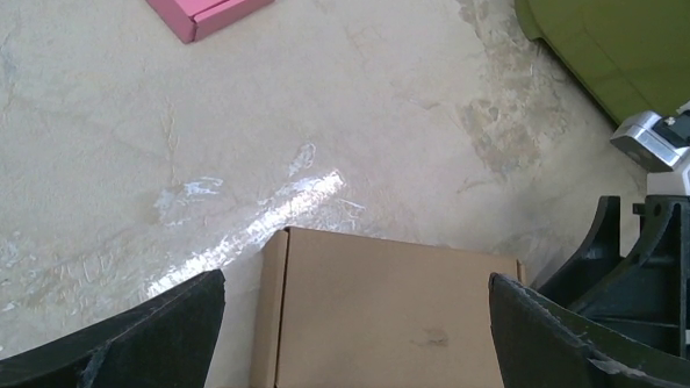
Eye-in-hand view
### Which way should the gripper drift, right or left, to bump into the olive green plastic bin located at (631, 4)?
Right.

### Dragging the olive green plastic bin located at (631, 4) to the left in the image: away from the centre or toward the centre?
Toward the centre.

